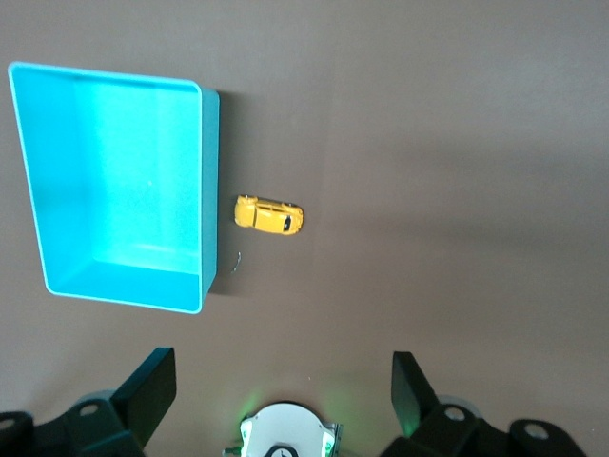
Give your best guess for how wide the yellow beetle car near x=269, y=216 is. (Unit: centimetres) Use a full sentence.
The real-world width of the yellow beetle car near x=269, y=216 is close to 4.9 cm.
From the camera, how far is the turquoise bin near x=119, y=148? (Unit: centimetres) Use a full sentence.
The turquoise bin near x=119, y=148 is at a depth of 56.7 cm.
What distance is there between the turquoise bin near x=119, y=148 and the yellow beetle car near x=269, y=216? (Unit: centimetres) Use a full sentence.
The yellow beetle car near x=269, y=216 lies at a distance from the turquoise bin near x=119, y=148 of about 25.8 cm.
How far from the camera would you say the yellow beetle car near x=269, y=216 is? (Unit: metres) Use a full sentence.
Along the camera's viewing axis, the yellow beetle car near x=269, y=216 is 0.553 m out.
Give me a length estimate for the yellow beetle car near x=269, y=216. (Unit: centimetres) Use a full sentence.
Physically, the yellow beetle car near x=269, y=216 is about 10.5 cm in length.
